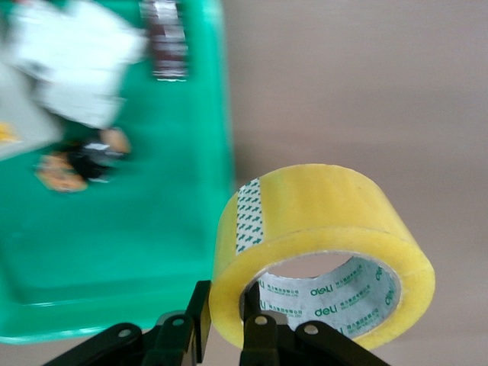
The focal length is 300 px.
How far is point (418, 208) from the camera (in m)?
0.327
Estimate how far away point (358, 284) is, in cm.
17.6
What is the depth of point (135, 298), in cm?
32.7
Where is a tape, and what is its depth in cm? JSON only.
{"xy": [297, 211], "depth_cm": 12.4}
